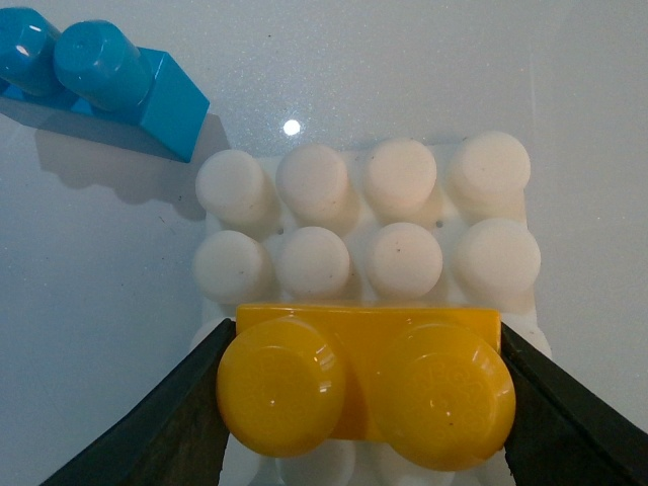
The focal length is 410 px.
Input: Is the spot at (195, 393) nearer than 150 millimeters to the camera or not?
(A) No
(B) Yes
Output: (B)
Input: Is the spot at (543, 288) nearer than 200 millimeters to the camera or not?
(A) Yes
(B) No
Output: (A)
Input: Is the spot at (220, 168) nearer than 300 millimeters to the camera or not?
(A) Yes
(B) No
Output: (A)
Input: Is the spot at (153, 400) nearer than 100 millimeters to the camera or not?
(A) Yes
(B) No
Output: (A)
